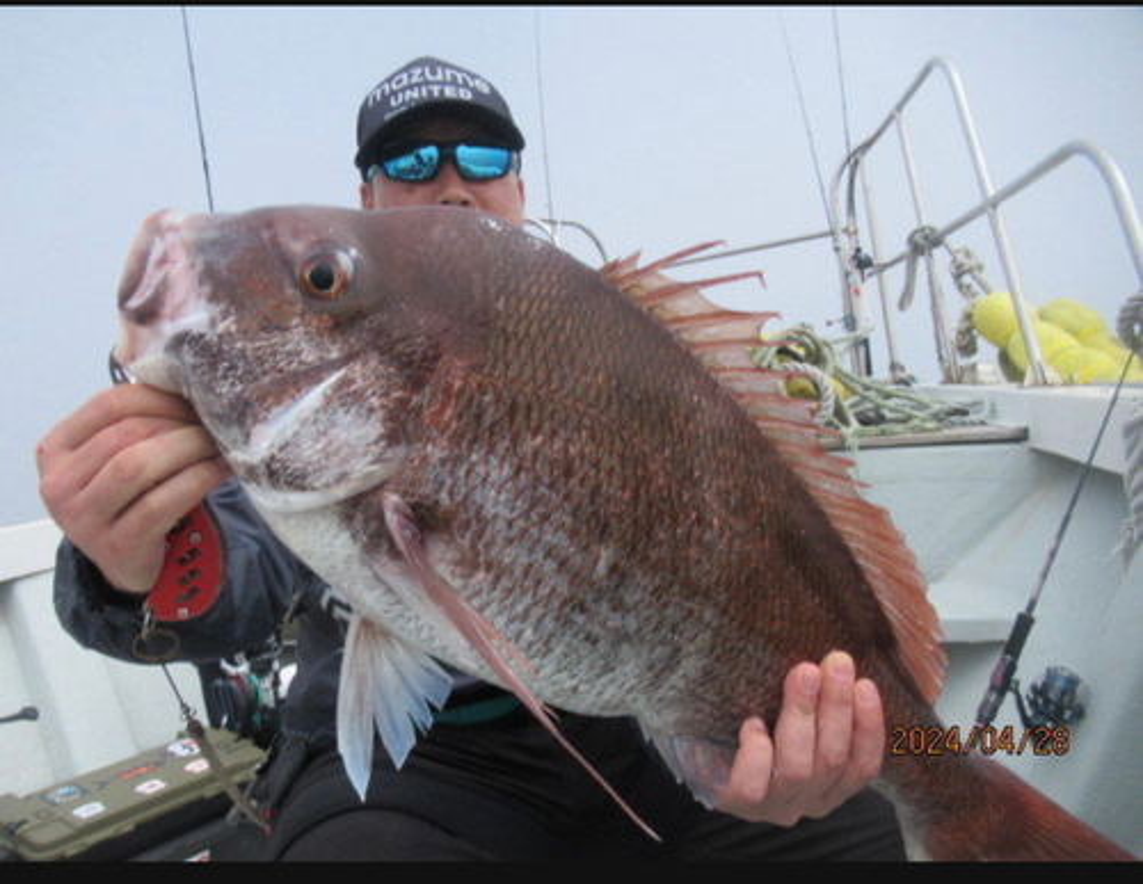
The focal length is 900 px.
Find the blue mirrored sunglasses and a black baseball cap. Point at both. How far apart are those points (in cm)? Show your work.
Blue mirrored sunglasses: at (435, 156), depth: about 92.8 cm
Black baseball cap: at (430, 101), depth: about 90.4 cm
Gap across the image: about 4.8 cm
Depth gap = 92.8 - 90.4 = 2.4 cm
Straight-line distance = sqrt(gap across the image^2 + depth gap^2) = sqrt(4.8^2 + 2.4^2) = 5.4 cm
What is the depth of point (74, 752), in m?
1.294
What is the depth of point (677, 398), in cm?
59.3
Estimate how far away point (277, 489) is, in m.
0.530
